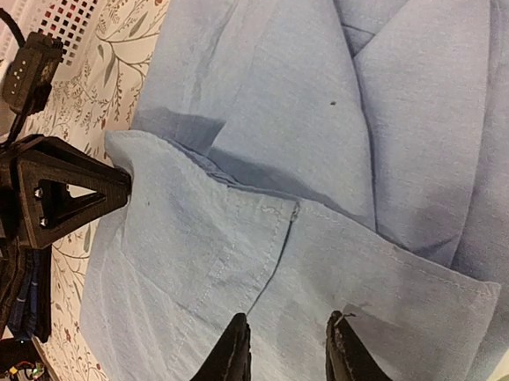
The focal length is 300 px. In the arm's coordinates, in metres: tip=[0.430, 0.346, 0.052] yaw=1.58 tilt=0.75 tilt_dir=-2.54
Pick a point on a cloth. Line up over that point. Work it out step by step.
Cloth: pixel (372, 102)
Spot straight below the gripper: (318, 304)
Error right in the image ≈ 0.027 m
Error up in the image ≈ 0.084 m
Image right, in the arm's axes = (cos(yaw), sin(yaw)) = (cos(1.58), sin(1.58)) = (-0.009, 1.000)
Image up, in the arm's axes = (-sin(yaw), cos(yaw)) = (-1.000, -0.009)
Move = error right × image right + error up × image up = 0.027 × (-0.009, 1.000) + 0.084 × (-1.000, -0.009) = (-0.084, 0.026) m
Goal = tip + move = (0.430, 0.346) + (-0.084, 0.026) = (0.346, 0.372) m
Length of the move = √((-0.084)² + 0.026²) = 0.088 m
Lined up to begin with (within 0.02 m)? 0.088 ≥ 0.02, so no
